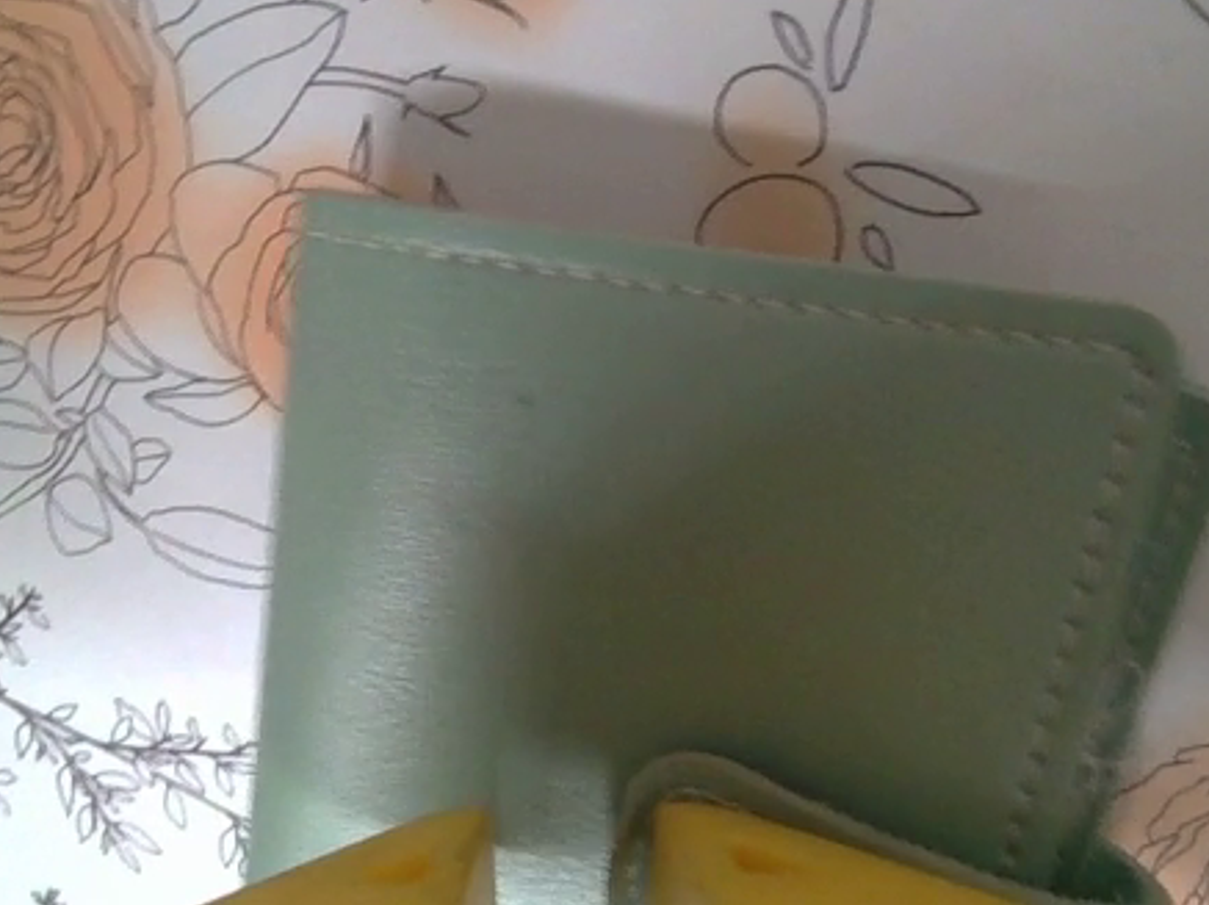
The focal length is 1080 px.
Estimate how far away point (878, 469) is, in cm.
8.7
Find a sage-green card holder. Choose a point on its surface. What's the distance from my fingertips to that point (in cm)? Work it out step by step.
Where the fingertips would meet: pixel (583, 856), depth ~ 9.3 cm
Sage-green card holder: pixel (847, 529), depth ~ 8.8 cm
Ahead = object depth - fingertip depth = 8.8 - 9.3 = -0.5 cm
Right of the fingertips ~ 2.2 cm
Down from the fingertips ~ -2.9 cm
Straight-line distance = sqrt(ahead**2 + right**2 + down**2) = sqrt((-0.5)**2 + 2.2**2 + (-2.9)**2) = 3.7 cm
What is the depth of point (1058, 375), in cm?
8.3
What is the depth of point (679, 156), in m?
0.096
